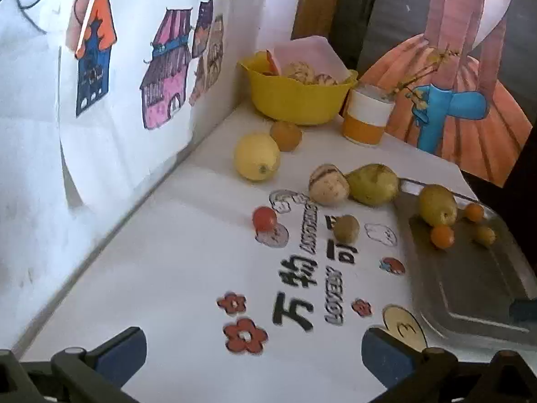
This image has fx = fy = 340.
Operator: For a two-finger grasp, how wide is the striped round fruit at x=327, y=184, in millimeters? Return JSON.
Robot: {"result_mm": 45}
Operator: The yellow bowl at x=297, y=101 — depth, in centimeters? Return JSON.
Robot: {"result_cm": 51.1}
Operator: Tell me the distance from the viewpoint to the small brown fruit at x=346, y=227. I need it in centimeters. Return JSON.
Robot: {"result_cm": 32.2}
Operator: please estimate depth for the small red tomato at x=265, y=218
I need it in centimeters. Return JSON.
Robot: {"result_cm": 31.4}
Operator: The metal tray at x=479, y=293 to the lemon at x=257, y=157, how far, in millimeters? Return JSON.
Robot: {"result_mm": 292}
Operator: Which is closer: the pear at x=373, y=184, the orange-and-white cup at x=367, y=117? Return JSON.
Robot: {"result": "pear"}
